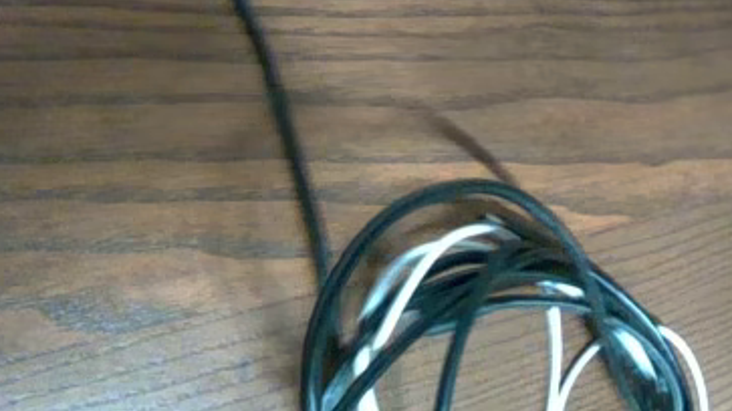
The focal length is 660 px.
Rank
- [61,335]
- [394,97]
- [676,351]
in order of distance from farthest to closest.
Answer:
[676,351]
[394,97]
[61,335]

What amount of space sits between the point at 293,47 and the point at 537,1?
0.101 metres

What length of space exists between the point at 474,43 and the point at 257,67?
8.1 cm

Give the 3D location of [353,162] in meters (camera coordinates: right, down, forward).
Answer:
(-0.004, -0.014, 0.213)

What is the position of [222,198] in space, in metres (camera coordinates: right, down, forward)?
(-0.042, -0.002, 0.195)

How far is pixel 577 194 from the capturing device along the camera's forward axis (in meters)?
0.251

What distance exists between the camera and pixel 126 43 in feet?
0.616

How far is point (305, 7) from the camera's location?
0.694 ft

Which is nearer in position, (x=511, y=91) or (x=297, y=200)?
(x=297, y=200)

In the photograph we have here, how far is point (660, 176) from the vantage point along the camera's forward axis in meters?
0.271

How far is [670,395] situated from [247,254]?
6.85 inches

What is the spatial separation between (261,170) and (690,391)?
0.196 metres

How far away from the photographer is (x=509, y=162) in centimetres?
23.9

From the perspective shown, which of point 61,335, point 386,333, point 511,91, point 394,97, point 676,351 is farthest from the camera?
point 676,351

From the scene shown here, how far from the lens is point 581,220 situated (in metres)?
0.251

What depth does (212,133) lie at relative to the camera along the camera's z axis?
195mm

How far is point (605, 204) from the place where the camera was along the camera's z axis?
0.841 ft

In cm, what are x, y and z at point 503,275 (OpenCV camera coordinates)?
(4.7, 2.4, 22.0)

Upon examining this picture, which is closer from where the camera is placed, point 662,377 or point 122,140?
point 122,140

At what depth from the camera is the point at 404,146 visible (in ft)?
0.726

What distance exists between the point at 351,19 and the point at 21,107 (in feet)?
0.331

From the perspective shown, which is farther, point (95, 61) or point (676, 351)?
point (676, 351)
